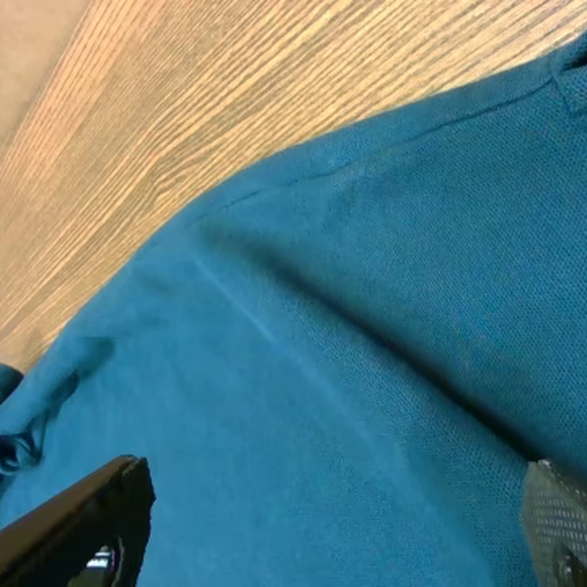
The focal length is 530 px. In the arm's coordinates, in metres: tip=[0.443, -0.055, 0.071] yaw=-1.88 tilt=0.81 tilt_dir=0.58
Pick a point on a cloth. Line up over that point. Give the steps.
Cloth: pixel (441, 304)
Going straight down, the gripper lands at: (504, 421)
Offset right in the picture ≈ -0.020 m
Offset up in the picture ≈ 0.034 m
Picture right, in the arm's axes = (cos(yaw), sin(yaw)) = (cos(-1.88), sin(-1.88)) = (-0.304, -0.953)
Picture up, in the arm's axes = (-sin(yaw), cos(yaw)) = (0.953, -0.304)
Move = offset right × picture right + offset up × picture up = -0.020 × (-0.304, -0.953) + 0.034 × (0.953, -0.304) = (0.038, 0.009) m
Target = tip + move = (0.443, -0.055) + (0.038, 0.009) = (0.481, -0.046) m
Length of the move = √(0.038² + 0.009²) = 0.039 m
Lined up before the move (within 0.02 m)? 0.039 ≥ 0.02, so no
